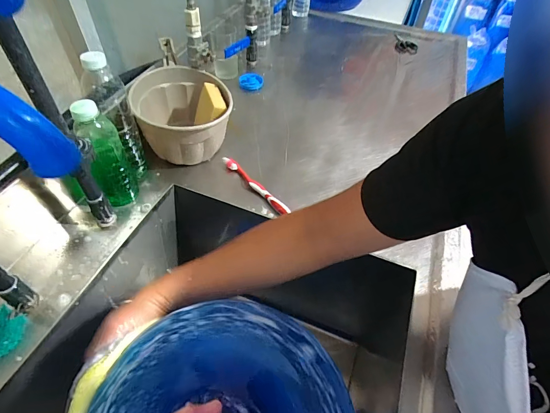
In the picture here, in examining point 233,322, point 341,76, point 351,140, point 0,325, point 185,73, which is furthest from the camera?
point 341,76

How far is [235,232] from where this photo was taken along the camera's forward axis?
0.796 metres

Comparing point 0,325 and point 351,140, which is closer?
point 0,325

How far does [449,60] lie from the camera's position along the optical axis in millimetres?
934

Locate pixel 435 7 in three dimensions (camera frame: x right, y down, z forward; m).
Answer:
(1.125, -1.397, 2.298)

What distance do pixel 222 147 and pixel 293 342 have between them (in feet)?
1.321

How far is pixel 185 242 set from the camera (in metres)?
0.755

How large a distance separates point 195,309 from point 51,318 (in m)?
0.245

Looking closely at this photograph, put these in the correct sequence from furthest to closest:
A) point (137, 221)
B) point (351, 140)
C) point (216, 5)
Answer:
point (216, 5)
point (351, 140)
point (137, 221)

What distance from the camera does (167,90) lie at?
2.040 ft

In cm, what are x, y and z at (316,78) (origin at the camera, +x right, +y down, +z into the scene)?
(13.6, -41.9, 107.3)

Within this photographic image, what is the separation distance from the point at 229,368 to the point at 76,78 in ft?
1.962

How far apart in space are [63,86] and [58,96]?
0.020 metres

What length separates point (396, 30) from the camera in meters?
1.031

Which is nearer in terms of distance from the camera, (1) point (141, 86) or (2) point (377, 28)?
(1) point (141, 86)

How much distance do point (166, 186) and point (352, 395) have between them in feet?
1.904

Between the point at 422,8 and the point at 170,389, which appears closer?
the point at 170,389

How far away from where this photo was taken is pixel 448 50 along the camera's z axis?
0.961 m

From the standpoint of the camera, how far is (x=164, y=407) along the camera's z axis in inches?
10.72

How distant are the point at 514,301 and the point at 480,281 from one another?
0.141 ft

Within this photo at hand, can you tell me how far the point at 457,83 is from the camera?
0.854m

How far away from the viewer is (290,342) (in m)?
0.319

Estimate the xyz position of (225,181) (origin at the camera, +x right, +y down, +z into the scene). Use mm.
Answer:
(-90, -46, 592)
